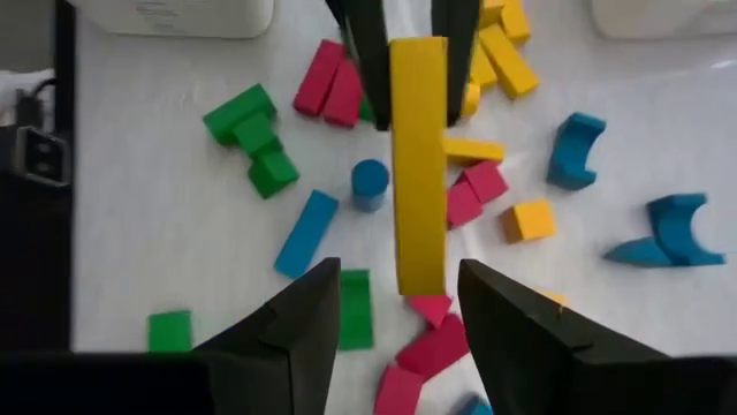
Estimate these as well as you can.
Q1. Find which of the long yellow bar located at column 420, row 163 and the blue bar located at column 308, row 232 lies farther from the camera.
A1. The blue bar

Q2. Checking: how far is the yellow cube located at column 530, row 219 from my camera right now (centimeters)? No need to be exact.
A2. About 31cm

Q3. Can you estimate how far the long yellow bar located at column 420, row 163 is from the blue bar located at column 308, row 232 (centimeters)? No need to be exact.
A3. About 22cm

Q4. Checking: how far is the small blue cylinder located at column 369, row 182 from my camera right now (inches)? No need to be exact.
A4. About 11in

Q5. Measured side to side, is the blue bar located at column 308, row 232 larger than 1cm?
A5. Yes

